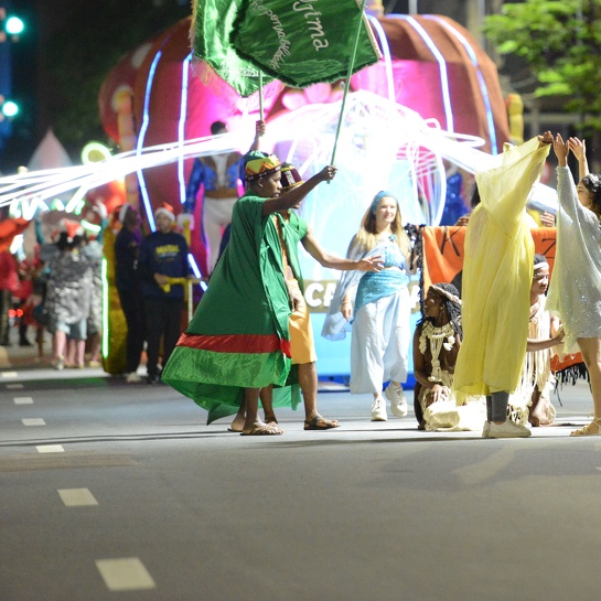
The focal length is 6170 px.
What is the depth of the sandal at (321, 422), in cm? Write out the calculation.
Edge pixels: (303, 425), (340, 425)
Actual size ≈ 24.0 cm
Size in the image = 340 − 303 = 37 px
Distance from the camera = focal length × actual size / size in the image = 6170 × 24.0 / 37 = 4002.2 cm
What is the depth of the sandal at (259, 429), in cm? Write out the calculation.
Edge pixels: (241, 431), (283, 431)
Actual size ≈ 27.0 cm
Size in the image = 283 − 241 = 42 px
Distance from the camera = focal length × actual size / size in the image = 6170 × 27.0 / 42 = 3966.4 cm
